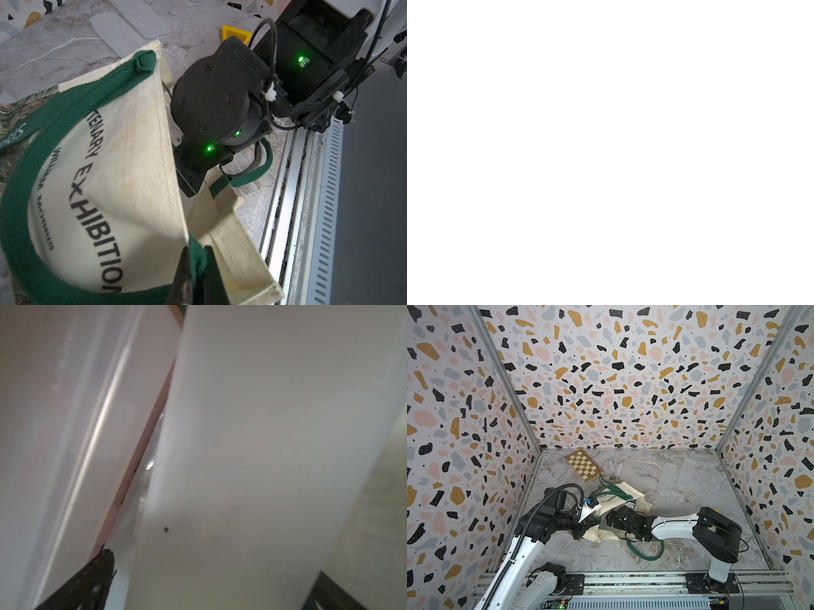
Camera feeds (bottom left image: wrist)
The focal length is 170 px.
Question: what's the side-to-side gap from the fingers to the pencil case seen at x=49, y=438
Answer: Left 6.3 cm.

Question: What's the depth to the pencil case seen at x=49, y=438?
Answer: Around 7.2 cm.

